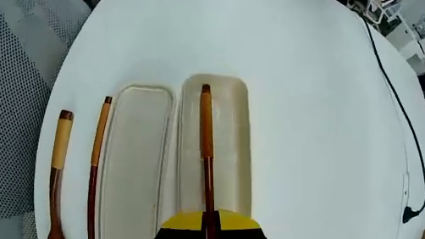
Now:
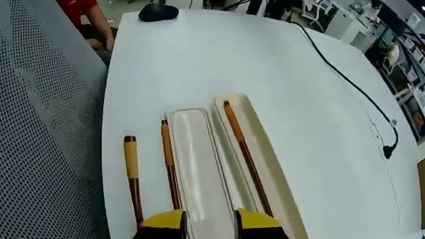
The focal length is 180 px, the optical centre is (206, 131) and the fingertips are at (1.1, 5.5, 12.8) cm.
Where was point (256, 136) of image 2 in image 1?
[238, 152]
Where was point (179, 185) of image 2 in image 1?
[96, 193]
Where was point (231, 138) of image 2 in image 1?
[193, 142]
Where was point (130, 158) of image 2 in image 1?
[60, 141]
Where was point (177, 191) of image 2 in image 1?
[93, 201]
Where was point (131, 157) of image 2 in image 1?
[61, 140]
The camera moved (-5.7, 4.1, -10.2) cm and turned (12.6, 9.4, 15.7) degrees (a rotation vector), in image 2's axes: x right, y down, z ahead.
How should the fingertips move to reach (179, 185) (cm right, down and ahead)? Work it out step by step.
Same point in image 1: (96, 193)
Lens distortion: too large to triangulate
Estimated depth: about 19.7 cm
Right of the camera: about -3.1 cm
Down from the camera: about 6.1 cm
Offset = (right, down, depth) - fingertips = (-3.1, 6.1, 19.7) - (1.1, 5.5, 12.8) = (-4.2, 0.6, 6.9) cm
Between the fingers? no
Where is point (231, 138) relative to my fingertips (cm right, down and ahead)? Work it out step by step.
Same point in image 1: (193, 142)
Lens distortion: small
With the camera's turn undone = (193, 142) rotated by (-12.6, -9.4, -15.7) degrees = (171, 191)
Disparity in x = 171 - 231 = -60 px
Pixels from centre = 171 - 206 = -35 px
Depth = (focal length * move right - pixels from centre * move ahead) / disparity = (180 * (-5.7) - (-35) * (-10.2)) / (-60) = (-1026 - 357) / (-60) = -1383 / (-60) = 23.1 cm
Right of the camera = (x - centre x) * depth / focal length = (231 - 206) * 23.1 / 180 = 3.2 cm
Down from the camera = (y - centre y) * depth / focal length = (138 - 131) * 23.1 / 180 = 0.9 cm
Offset = (right, down, depth) - fingertips = (3.2, 0.9, 23.1) - (1.1, 5.5, 12.8) = (2.1, -4.6, 10.3) cm
Between the fingers? no
